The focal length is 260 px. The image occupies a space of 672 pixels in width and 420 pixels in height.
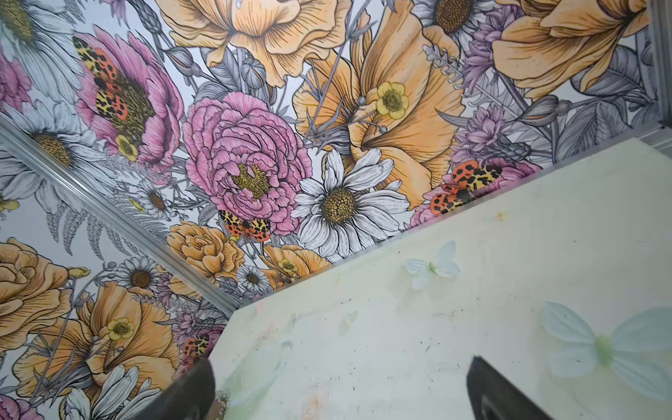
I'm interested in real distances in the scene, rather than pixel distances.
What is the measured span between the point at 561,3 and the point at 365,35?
272mm

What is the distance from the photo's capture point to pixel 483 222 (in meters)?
0.460

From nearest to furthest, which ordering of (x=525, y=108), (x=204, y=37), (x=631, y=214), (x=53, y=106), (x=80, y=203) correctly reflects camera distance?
(x=631, y=214) < (x=525, y=108) < (x=204, y=37) < (x=53, y=106) < (x=80, y=203)

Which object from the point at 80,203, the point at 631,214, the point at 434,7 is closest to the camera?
the point at 631,214

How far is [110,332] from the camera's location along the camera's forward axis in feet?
2.312

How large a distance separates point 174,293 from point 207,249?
0.193 m

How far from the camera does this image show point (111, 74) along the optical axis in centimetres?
58.2

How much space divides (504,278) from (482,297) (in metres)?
0.040

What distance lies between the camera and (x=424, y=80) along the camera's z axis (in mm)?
451

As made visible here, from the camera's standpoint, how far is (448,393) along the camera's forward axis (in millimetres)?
304

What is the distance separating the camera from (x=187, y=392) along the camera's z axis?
0.242 ft

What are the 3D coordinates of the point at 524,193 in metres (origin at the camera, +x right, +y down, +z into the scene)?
(0.333, -0.026, 0.449)

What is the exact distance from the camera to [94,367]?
2.140 feet

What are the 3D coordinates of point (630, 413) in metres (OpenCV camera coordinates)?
(0.254, 0.163, 0.206)

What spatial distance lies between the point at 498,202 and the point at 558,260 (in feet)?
0.515

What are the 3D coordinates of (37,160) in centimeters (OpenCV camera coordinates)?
(-83.4, -12.9, 73.9)

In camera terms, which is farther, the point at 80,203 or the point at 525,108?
the point at 80,203

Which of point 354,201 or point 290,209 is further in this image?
point 290,209

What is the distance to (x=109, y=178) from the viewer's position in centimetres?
75.7

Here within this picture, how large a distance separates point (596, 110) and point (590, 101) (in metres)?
0.021

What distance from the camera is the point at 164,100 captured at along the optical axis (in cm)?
58.7

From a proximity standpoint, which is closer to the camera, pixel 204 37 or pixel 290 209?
pixel 204 37

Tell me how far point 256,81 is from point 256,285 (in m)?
0.628
